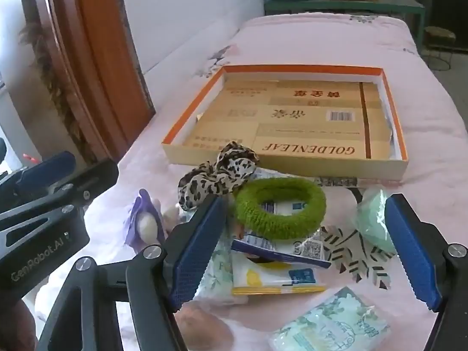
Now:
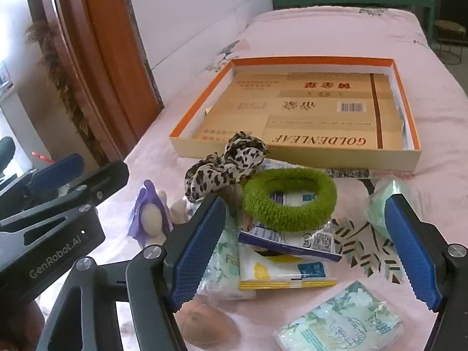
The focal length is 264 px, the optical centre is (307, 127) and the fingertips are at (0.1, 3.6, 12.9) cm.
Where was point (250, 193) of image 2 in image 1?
[242, 202]
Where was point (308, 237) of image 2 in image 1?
[298, 245]
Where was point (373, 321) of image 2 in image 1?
[362, 325]
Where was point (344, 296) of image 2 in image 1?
[334, 301]
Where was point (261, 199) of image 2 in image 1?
[254, 209]
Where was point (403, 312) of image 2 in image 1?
[390, 316]
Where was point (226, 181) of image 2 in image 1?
[219, 190]
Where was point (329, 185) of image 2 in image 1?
[318, 194]
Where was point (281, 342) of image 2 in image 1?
[273, 345]
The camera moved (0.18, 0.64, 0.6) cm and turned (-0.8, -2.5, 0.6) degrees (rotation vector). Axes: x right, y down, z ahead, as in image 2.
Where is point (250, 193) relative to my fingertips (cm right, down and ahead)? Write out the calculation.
Same point in image 1: (242, 202)
Lens distortion: small
Corrected for the turn = (242, 202) rotated by (0.8, 2.5, -0.6) degrees = (255, 198)
Shift in x = 255 - 250 = 5 px, too small to triangulate
Depth by eye ≈ 18.4 cm
Right of the camera ≈ -4.1 cm
Down from the camera ≈ 4.7 cm
Offset = (right, down, depth) - fingertips = (-4.1, 4.7, 18.4) - (0.1, 3.6, 12.9) = (-4.2, 1.1, 5.5) cm
If I closed now, would that point be between the fingertips? no
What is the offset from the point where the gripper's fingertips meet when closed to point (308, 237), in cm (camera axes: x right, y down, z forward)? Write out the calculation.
Same point in image 1: (298, 245)
Lens distortion: small
Corrected for the turn = (298, 245) rotated by (0.8, 2.5, -0.6) degrees = (311, 241)
Shift in y = 241 - 237 = 4 px, too small to triangulate
Depth by eye ≈ 18.6 cm
Right of the camera ≈ 0.1 cm
Down from the camera ≈ 8.2 cm
Offset = (right, down, depth) - fingertips = (0.1, 8.2, 18.6) - (0.1, 3.6, 12.9) = (0.0, 4.6, 5.7) cm
If I closed now, would that point be between the fingertips? no
